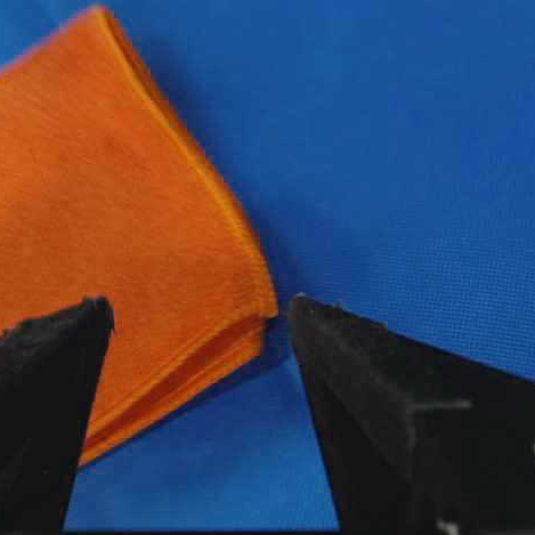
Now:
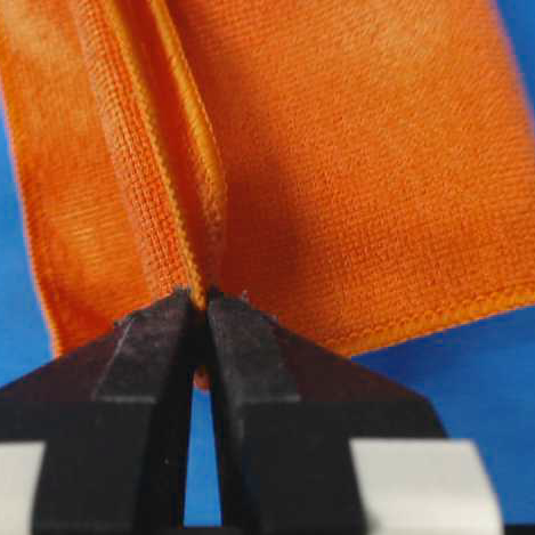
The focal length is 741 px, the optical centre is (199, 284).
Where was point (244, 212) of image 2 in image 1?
out of view
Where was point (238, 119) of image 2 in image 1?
out of view
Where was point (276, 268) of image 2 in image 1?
out of view
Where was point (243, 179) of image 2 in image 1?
out of view
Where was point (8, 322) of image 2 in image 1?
out of view
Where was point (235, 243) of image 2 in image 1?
out of view
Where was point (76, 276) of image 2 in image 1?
out of view
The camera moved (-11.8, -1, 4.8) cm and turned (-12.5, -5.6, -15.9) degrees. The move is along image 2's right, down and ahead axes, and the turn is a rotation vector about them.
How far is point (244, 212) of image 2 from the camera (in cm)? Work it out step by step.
Same point in image 1: out of view, so can't triangulate
Depth by eye ≈ 18.9 cm
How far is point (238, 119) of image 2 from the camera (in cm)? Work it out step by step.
Same point in image 1: out of view, so can't triangulate
Depth by eye ≈ 19.3 cm
